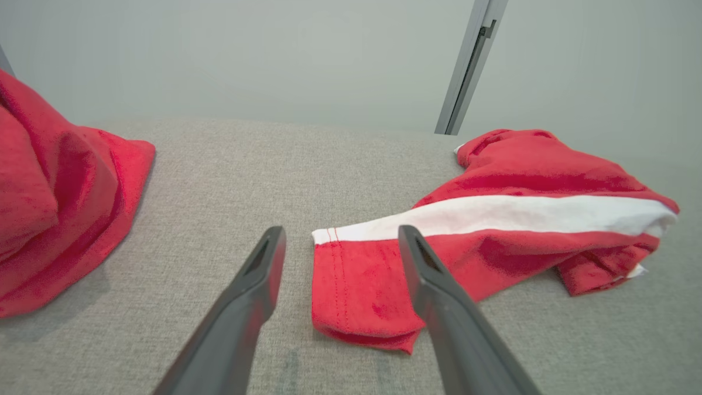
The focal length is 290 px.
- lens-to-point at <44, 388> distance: 12.1cm.
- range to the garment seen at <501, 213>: 18.8cm.
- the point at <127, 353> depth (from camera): 13.8cm.
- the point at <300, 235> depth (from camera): 21.4cm.
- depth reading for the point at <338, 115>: 69.7cm.
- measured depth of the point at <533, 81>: 68.6cm.
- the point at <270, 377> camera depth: 13.7cm.
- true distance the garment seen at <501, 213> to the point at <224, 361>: 18.2cm.
